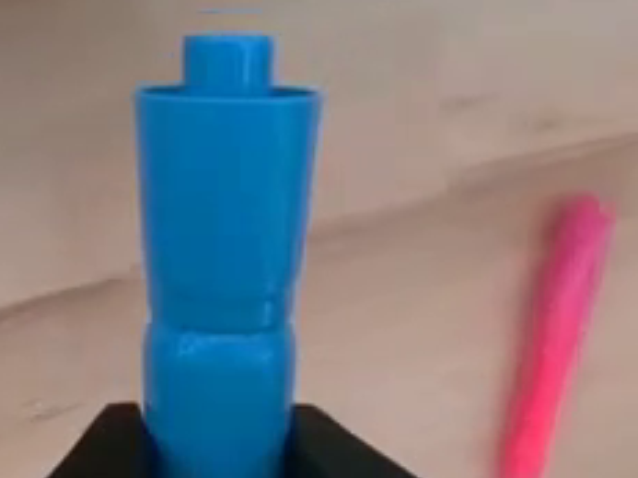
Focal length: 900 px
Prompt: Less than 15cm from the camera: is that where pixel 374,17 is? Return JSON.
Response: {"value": false}

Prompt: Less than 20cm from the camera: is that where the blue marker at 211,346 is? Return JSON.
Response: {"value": true}

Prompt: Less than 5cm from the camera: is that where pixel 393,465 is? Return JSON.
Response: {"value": false}

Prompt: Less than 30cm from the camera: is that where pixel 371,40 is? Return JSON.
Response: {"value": true}

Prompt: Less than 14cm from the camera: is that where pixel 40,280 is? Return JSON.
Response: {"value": false}

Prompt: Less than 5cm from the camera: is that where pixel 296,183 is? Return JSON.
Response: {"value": false}

